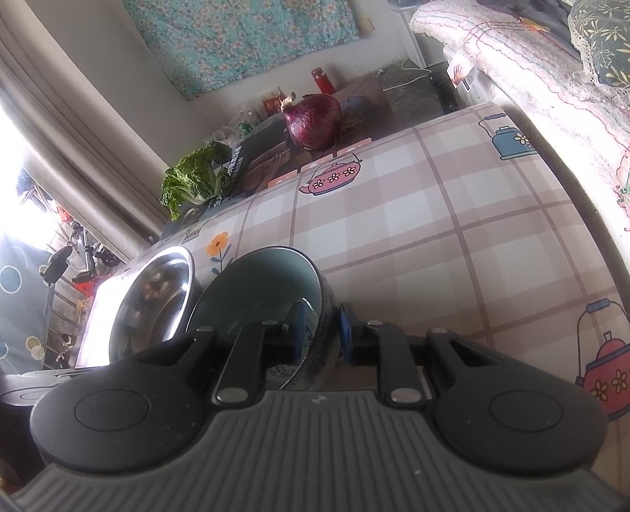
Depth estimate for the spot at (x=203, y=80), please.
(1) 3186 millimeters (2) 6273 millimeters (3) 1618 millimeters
(3)
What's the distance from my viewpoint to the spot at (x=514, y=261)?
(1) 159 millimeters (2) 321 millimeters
(1)
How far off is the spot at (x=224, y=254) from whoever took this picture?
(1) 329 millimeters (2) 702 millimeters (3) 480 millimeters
(1)
